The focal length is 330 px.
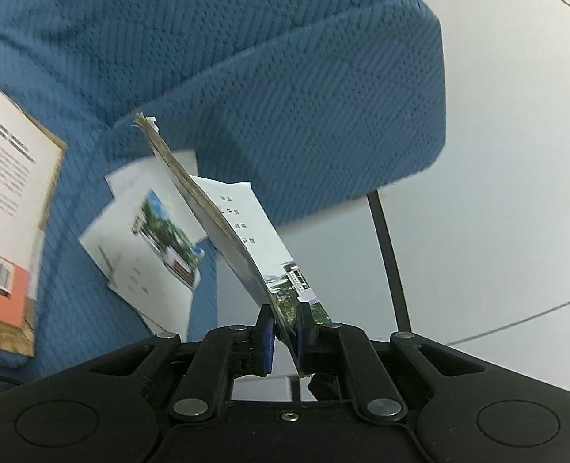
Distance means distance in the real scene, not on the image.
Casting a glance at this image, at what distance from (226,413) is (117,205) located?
468 millimetres

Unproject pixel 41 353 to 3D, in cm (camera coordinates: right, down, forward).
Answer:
(-26.0, 12.9, 26.2)

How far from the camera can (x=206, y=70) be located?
42.1cm

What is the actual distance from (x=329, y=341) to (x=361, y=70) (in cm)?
44.3

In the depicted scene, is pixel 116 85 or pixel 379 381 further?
pixel 116 85

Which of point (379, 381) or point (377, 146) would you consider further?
point (377, 146)

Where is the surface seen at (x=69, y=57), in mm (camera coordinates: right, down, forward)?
(-315, -258, 357)

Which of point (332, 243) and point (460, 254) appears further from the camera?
point (332, 243)

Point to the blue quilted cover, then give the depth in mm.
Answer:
[269,64], 408 mm

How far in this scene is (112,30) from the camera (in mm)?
355

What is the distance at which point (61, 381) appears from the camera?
0.058m

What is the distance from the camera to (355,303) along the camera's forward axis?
0.656 meters

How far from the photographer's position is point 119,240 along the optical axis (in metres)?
0.438

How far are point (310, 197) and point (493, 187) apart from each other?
41.3 centimetres

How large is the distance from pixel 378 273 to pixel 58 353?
58.6cm

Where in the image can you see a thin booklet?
[229,218]

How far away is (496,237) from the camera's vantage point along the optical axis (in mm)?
582

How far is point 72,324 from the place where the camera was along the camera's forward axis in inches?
12.58

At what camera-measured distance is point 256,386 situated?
0.635 metres
